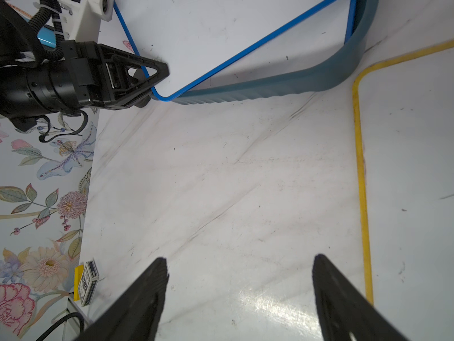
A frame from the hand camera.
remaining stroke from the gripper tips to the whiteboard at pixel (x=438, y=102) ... 11.5 centimeters
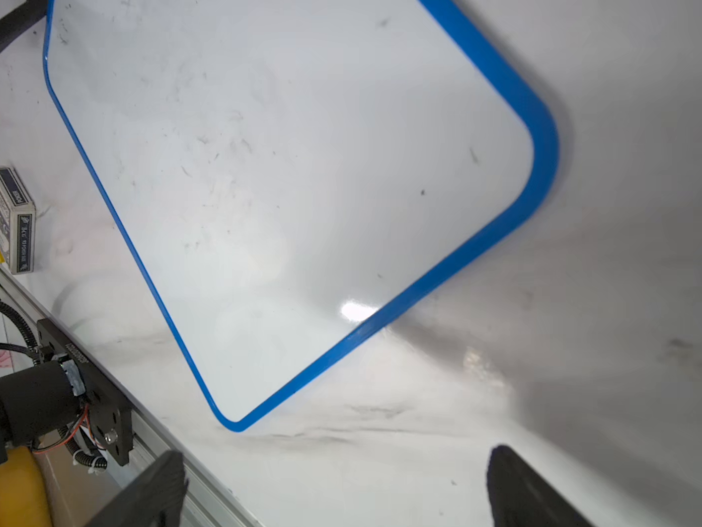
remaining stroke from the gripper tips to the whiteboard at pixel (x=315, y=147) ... 7.9 centimeters
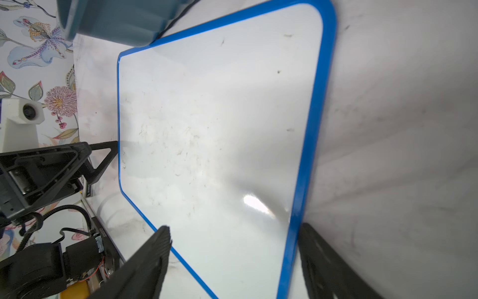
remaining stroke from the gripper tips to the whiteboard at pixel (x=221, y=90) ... 6.6 centimeters
